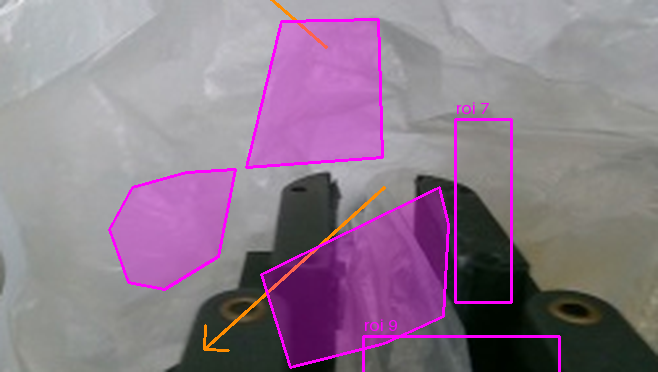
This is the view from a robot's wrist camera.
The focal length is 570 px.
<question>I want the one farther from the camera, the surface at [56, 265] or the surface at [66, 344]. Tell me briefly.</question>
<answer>Farther: the surface at [56, 265]</answer>
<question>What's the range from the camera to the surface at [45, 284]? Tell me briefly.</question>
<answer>I'd say 12.4 cm.</answer>
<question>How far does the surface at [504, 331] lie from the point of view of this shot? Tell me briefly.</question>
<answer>It's 7.9 cm away.</answer>
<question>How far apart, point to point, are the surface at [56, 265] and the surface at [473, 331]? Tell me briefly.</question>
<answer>It's about 9.8 cm.</answer>
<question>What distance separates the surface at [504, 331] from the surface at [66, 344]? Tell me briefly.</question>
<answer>Around 8.2 cm, point to point.</answer>
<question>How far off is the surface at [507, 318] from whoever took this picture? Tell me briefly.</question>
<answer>That's 7.9 cm.</answer>
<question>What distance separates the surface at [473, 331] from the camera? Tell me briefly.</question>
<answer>That's 7.9 cm.</answer>
